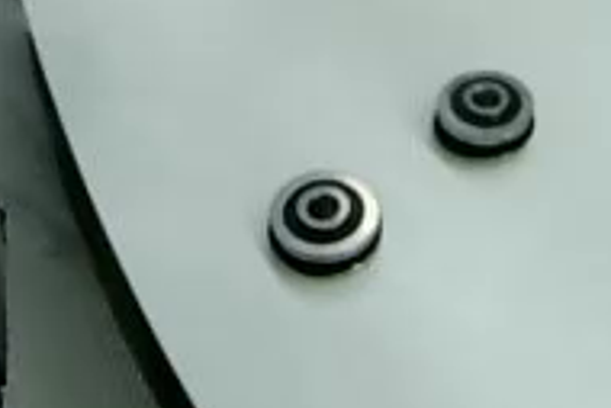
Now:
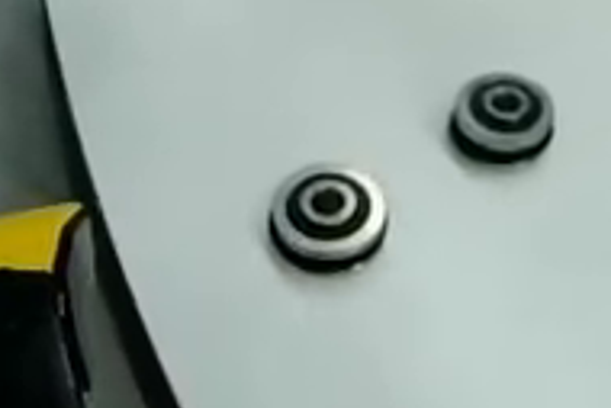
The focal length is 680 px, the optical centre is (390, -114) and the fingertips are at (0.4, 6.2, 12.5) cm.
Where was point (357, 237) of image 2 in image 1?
[353, 239]
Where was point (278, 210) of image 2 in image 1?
[276, 219]
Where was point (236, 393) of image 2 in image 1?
[253, 398]
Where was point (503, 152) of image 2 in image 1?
[486, 146]
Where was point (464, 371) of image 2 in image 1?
[469, 357]
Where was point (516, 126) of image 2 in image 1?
[497, 121]
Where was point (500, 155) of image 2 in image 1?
[483, 149]
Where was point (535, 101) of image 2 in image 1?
[514, 95]
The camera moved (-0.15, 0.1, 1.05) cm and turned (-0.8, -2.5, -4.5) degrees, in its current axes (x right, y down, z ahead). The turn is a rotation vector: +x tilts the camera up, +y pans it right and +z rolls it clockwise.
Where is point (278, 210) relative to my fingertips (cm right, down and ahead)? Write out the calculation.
Match in image 1: (276, 219)
Lens distortion: too large to triangulate
Estimated depth ≈ 22.3 cm
Right of the camera ≈ -4.1 cm
Down from the camera ≈ 11.7 cm
Offset = (right, down, depth) - fingertips = (-4.1, 11.7, 22.3) - (0.4, 6.2, 12.5) = (-4.5, 5.5, 9.8) cm
Would closing now pinch that exact spot? no
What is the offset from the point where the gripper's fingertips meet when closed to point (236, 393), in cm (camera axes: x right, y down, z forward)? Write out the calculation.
Match in image 1: (253, 398)
Lens distortion: significant, but it mostly cancels in the depth
With the camera's turn undone = (253, 398) rotated by (0.8, 2.5, 4.5) degrees = (246, 368)
Shift in y = 368 - 393 = -25 px
Pixels from centre = 368 - (-114) = 482 px
Depth = (focal length * move down - pixels from centre * move ahead) / shift = (680 * 0.1 - 482 * 1.05) / (-25) = (68 - 506.1) / (-25) = -438.1 / (-25) = 17.5 cm
Right of the camera ≈ -5.1 cm
Down from the camera ≈ 16.8 cm
Offset = (right, down, depth) - fingertips = (-5.1, 16.8, 17.5) - (0.4, 6.2, 12.5) = (-5.5, 10.6, 5.0) cm
Would closing now pinch that exact spot? no
